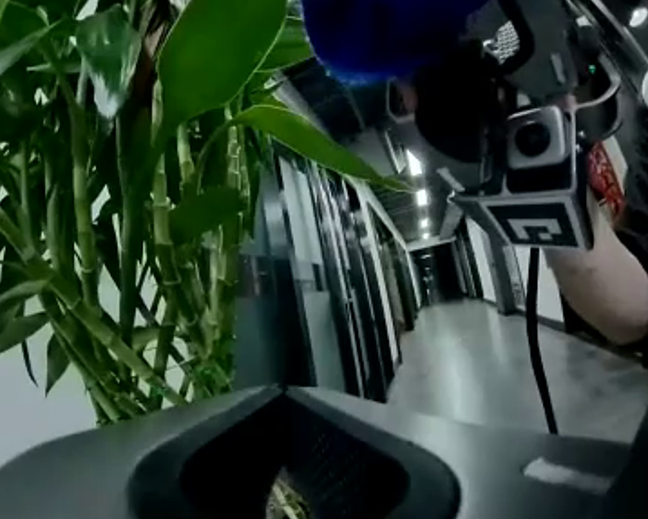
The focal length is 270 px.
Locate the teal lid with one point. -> not in view
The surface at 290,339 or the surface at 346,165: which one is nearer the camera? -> surface at 346,165
